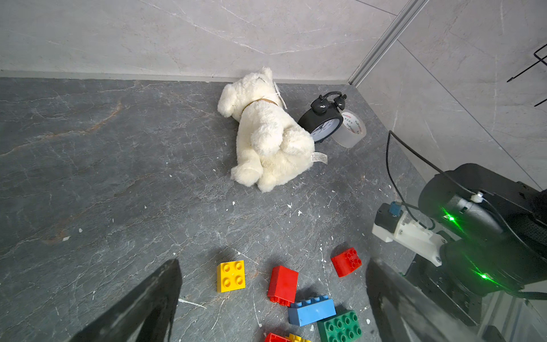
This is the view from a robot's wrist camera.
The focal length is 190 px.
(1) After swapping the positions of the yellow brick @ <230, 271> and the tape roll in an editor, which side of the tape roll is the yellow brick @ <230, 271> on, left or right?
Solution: Right
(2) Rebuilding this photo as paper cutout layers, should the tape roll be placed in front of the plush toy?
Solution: No
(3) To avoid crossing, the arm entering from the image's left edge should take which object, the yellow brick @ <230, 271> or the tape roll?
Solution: The yellow brick
